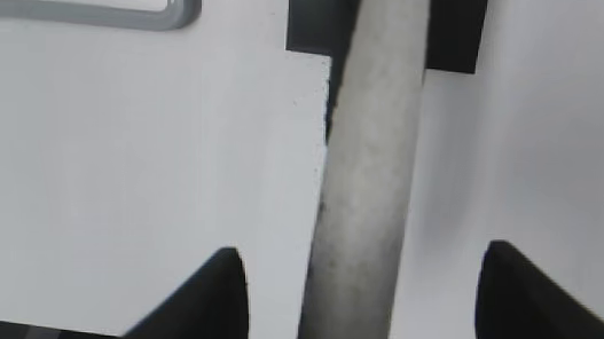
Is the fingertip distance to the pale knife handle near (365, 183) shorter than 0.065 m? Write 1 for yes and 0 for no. 1
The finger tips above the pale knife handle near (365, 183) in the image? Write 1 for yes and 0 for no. 0
